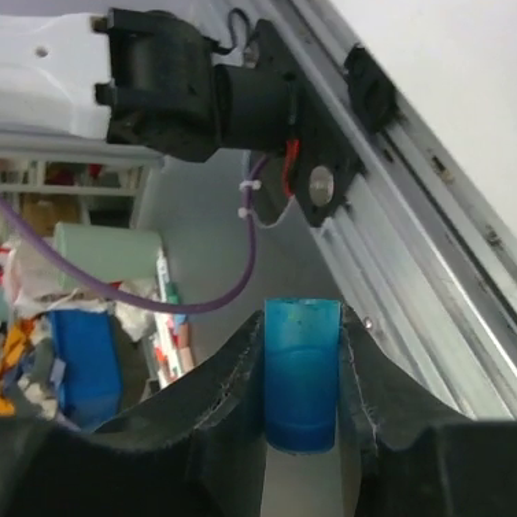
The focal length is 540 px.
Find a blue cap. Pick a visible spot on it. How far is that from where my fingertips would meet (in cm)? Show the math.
Where the fingertips would meet: at (304, 319), depth ≈ 14.9 cm
Blue cap: at (301, 335), depth ≈ 12.1 cm
Ahead = object depth - fingertip depth = 12.1 - 14.9 = -2.8 cm
Right of the fingertips ≈ 0.0 cm
Down from the fingertips ≈ 0.0 cm
Distance = sqrt(ahead^2 + right^2 + down^2) = sqrt((-2.8)^2 + 0.0^2 + 0.0^2) = 2.8 cm
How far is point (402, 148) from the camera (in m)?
0.327
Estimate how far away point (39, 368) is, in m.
1.237
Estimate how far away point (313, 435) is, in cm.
11.8
